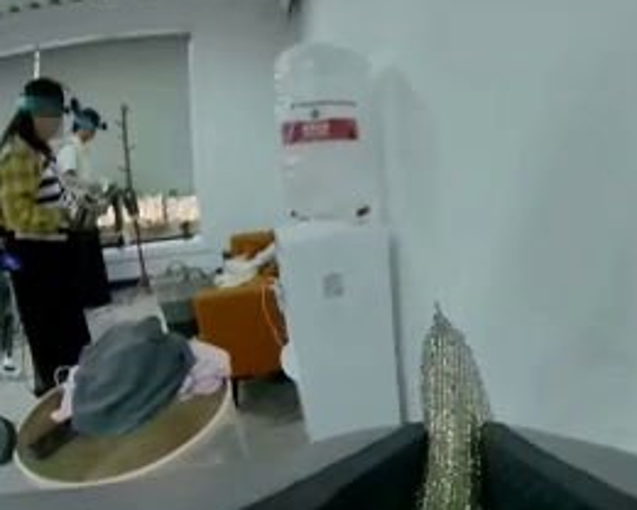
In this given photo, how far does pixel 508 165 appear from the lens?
0.47 meters

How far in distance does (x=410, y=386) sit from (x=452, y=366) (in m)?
1.02

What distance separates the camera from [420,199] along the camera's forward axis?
80.8cm

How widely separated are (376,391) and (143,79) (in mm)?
4008

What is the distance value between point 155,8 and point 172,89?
0.87 m

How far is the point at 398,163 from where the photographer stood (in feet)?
3.03

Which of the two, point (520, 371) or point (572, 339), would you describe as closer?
point (572, 339)

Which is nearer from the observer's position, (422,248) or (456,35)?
(456,35)

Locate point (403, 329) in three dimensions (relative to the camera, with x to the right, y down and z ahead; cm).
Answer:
(23.2, 21.5, 102.9)

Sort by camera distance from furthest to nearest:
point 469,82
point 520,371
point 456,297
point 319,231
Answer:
point 319,231
point 456,297
point 469,82
point 520,371

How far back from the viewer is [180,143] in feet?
12.84

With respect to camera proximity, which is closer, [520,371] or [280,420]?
[520,371]

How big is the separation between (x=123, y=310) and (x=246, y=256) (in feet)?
4.78

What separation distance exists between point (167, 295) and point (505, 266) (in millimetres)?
2176

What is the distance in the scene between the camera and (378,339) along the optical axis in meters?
1.04

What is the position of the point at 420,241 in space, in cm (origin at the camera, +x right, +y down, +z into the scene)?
(23.0, -3.1, 83.5)

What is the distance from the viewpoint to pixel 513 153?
0.45 meters

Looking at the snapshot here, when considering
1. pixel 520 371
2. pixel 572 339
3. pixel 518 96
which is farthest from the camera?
pixel 520 371

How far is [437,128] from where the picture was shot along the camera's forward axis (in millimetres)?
684

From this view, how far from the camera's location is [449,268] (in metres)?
0.69

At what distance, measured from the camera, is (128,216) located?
4.04 metres

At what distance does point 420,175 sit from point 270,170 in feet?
10.62

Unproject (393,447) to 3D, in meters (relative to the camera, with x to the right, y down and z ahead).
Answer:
(0.017, 0.051, 0.091)
